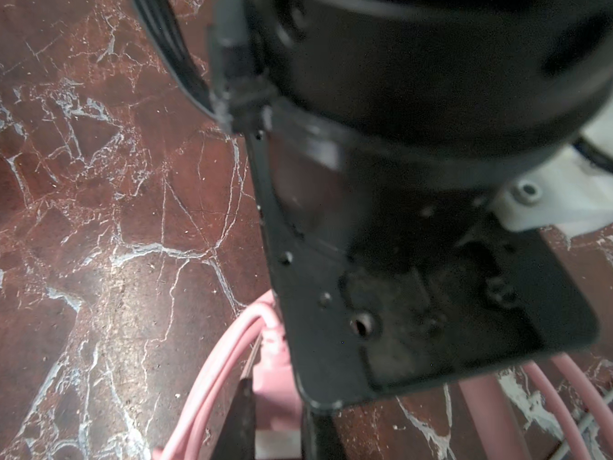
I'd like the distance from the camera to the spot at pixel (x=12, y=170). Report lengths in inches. Estimated at 9.5 in.
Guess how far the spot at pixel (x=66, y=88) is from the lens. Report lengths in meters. The spot at pixel (x=66, y=88) sits about 0.263 m away.
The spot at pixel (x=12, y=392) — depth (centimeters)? About 20.4 cm.
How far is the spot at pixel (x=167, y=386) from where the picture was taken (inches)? It's roughly 8.6 in from the lens.
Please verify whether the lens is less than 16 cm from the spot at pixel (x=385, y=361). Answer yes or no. Yes.
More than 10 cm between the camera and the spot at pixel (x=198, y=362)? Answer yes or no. Yes.
